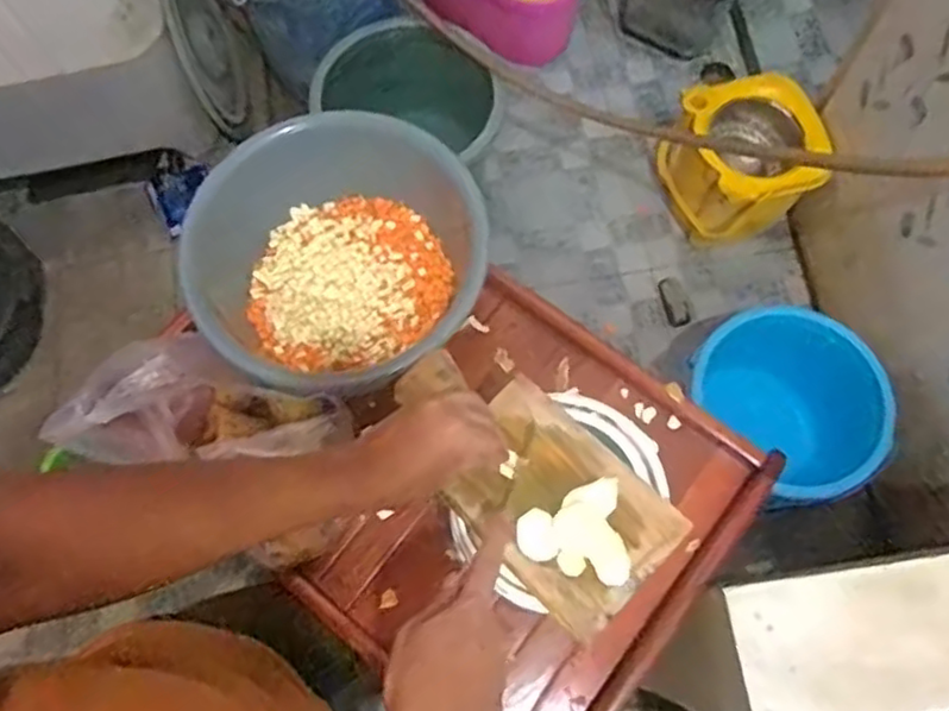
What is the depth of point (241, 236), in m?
0.76
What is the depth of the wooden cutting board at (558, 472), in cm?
61.3
